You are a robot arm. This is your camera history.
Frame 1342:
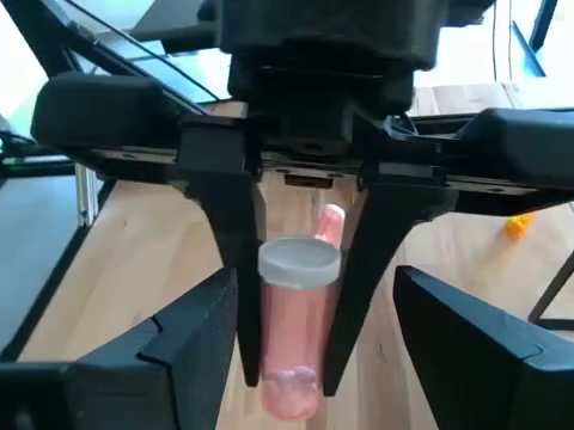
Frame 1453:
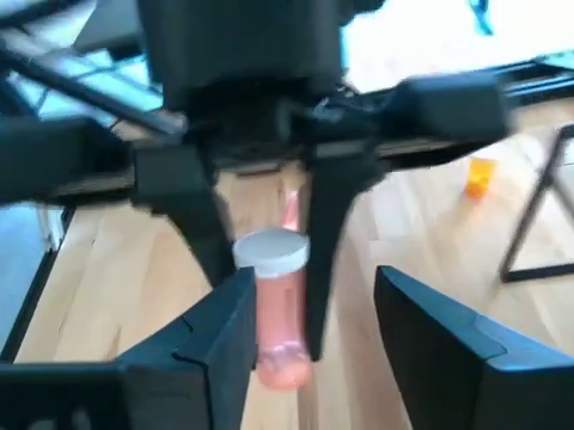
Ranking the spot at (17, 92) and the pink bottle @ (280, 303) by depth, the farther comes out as the spot at (17, 92).
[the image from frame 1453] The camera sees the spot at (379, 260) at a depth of 409 millimeters.
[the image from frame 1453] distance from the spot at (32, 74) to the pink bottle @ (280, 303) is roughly 465 millimeters
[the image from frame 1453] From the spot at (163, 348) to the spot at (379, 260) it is 368 millimeters.
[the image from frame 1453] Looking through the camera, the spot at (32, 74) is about 444 millimeters away.
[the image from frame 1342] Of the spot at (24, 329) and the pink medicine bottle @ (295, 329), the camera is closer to the pink medicine bottle @ (295, 329).
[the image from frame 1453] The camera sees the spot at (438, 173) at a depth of 466 millimeters.
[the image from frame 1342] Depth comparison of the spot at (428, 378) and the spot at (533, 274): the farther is the spot at (533, 274).
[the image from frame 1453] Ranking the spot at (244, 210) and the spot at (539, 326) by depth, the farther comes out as the spot at (244, 210).
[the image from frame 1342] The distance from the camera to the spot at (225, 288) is 89 millimeters.
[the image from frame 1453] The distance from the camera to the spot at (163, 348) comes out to 62 millimeters.
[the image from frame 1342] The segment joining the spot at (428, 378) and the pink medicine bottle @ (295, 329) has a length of 59 millimeters.
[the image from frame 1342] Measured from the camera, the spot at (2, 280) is 1583 millimeters away.
